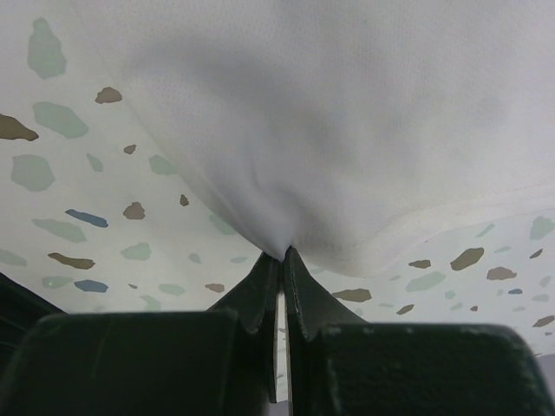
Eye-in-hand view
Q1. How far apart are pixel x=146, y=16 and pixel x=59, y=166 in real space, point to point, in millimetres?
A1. approx 66 millimetres

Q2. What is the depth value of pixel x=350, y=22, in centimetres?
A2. Roughly 9.6 centimetres from the viewpoint.

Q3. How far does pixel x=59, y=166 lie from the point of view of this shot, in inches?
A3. Somewhere near 4.8 inches.

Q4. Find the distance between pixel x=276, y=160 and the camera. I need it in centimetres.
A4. Somewhere near 12.9 centimetres.

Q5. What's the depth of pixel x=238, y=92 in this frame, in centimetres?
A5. Its depth is about 10.9 centimetres.

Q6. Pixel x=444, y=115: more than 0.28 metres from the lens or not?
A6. no

